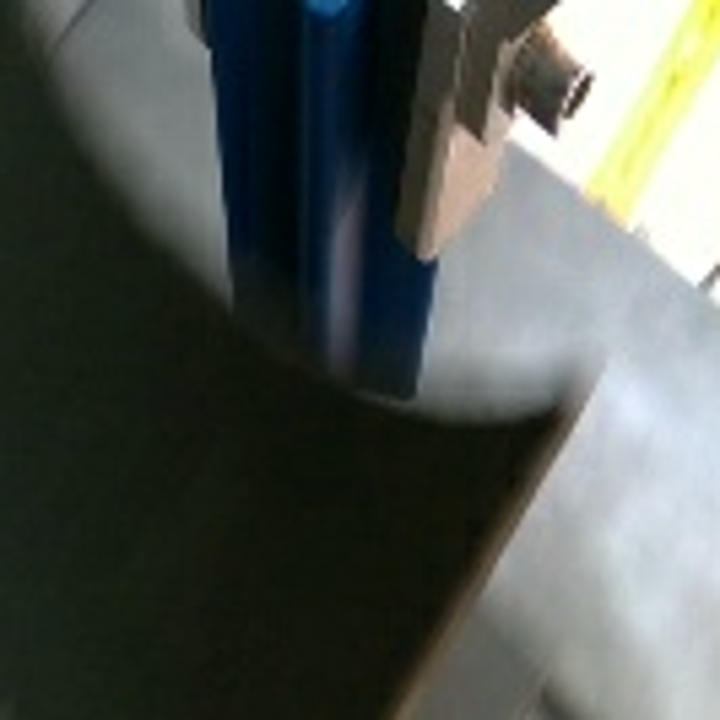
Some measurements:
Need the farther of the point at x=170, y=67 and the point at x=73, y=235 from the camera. the point at x=170, y=67
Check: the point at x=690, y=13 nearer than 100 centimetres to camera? yep
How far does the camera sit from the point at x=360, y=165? 12.7 centimetres
